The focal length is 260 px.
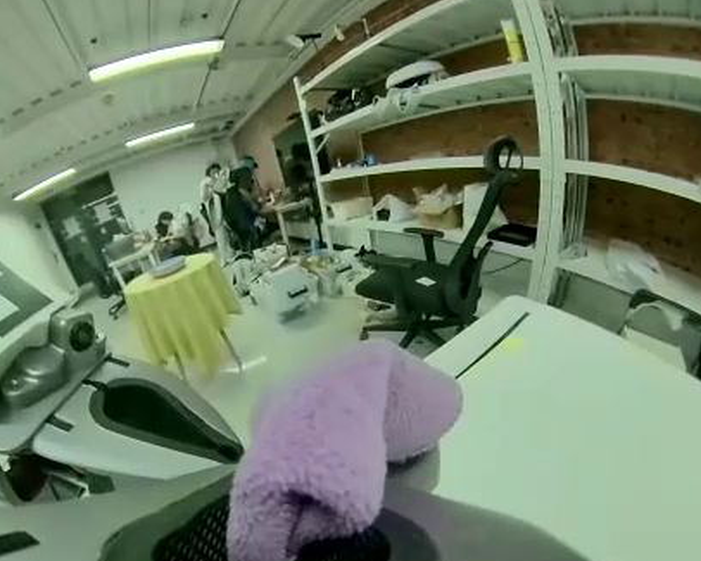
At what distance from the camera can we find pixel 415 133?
2.265m

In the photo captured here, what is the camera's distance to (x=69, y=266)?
3.618 m

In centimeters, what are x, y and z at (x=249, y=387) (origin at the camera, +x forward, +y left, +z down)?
(147.9, 63.1, 68.2)

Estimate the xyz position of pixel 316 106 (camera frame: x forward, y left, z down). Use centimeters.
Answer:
(292.4, 29.5, -208.0)

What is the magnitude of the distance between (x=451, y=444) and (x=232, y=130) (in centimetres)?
649.1

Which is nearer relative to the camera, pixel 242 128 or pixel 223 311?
pixel 223 311

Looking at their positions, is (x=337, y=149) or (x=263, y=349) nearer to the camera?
(x=263, y=349)

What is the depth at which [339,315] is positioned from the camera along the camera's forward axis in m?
2.161

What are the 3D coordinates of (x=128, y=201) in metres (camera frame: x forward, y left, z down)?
(4.309, 4.551, -1.975)

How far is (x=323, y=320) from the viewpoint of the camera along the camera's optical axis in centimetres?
212.5

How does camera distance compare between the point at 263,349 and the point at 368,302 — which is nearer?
the point at 263,349

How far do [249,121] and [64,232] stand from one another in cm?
453.6

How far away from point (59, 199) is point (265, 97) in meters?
4.666

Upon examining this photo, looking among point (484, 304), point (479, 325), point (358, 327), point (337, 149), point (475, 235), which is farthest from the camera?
point (337, 149)

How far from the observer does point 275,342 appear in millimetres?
1897

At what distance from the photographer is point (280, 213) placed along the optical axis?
139.69 inches

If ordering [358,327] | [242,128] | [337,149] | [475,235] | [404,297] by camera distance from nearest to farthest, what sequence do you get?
[475,235], [404,297], [358,327], [337,149], [242,128]

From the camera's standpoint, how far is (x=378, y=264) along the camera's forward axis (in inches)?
47.07

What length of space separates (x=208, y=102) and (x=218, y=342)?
4.754m

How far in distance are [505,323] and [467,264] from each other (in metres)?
0.844

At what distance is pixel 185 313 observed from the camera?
1.180 m

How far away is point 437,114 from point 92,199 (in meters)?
6.118

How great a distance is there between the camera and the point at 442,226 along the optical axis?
1.675m
